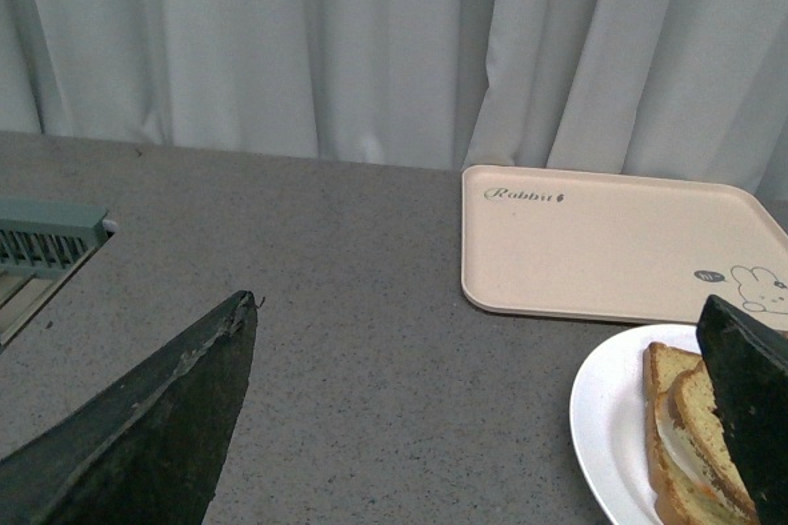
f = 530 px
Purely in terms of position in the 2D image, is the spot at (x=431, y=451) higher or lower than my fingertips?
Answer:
lower
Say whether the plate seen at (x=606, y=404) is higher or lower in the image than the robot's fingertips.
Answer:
lower
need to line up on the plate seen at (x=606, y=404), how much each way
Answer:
right: 125 millimetres / down: 246 millimetres
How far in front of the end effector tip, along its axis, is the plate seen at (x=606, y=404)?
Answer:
188 millimetres
